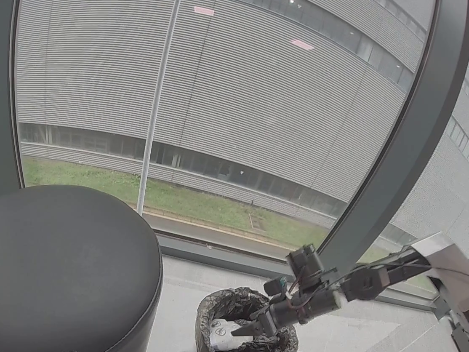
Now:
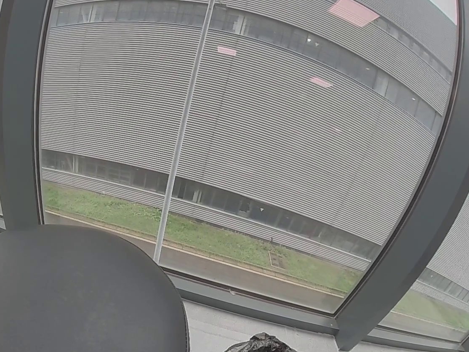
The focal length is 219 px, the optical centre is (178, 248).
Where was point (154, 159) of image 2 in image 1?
[131, 124]
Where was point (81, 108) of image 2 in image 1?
[53, 75]
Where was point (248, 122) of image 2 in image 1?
[226, 85]
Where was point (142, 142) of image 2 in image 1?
[119, 108]
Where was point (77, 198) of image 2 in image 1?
[53, 171]
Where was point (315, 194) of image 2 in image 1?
[292, 156]
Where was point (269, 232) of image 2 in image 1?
[248, 193]
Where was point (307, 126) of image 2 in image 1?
[285, 90]
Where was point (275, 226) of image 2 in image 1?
[254, 187]
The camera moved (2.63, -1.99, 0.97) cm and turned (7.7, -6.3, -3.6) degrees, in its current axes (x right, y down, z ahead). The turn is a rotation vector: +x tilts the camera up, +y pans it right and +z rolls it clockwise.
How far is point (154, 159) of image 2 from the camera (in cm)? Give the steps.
Same point in image 1: (131, 124)
Lens distortion: too large to triangulate
Depth: about 67.1 cm
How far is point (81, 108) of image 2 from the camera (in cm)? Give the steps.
Same point in image 1: (53, 75)
Lens distortion: too large to triangulate
Depth: about 60.5 cm
